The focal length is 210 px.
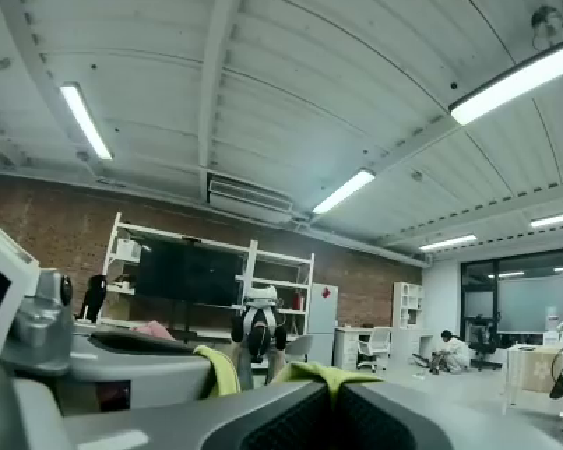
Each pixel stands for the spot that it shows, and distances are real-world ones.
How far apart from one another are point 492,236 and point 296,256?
13.042ft

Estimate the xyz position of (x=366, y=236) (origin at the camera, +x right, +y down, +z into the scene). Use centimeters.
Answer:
(185.9, 21.8, 439.6)

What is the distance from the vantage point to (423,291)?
166.49 inches

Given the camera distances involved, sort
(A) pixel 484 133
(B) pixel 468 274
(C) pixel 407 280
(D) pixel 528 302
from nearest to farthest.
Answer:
(A) pixel 484 133 → (D) pixel 528 302 → (B) pixel 468 274 → (C) pixel 407 280

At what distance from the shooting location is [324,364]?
277.3cm

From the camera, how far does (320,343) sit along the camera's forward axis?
2872 mm

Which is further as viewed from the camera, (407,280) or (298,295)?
(407,280)

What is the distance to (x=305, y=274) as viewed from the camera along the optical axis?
3468 mm

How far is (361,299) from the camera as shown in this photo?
3.950 metres

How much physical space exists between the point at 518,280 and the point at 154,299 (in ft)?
20.608

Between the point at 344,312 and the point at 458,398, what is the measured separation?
2.572 metres

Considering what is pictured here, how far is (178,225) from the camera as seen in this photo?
11.192 ft

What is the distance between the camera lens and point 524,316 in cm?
198.1

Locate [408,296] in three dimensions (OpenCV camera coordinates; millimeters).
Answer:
(2891, 1589, 4028)

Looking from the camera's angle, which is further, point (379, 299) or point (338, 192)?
point (379, 299)

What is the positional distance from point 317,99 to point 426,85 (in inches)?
34.62

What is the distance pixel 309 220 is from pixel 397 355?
3.434 metres

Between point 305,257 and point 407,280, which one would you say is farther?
point 407,280

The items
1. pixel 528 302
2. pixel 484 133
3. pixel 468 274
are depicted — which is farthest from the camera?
pixel 468 274

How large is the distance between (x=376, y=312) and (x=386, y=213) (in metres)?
2.247

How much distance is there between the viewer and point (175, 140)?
2.514m

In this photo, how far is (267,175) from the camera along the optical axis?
2977 mm

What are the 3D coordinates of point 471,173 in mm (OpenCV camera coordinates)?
(2114, -728, 1846)
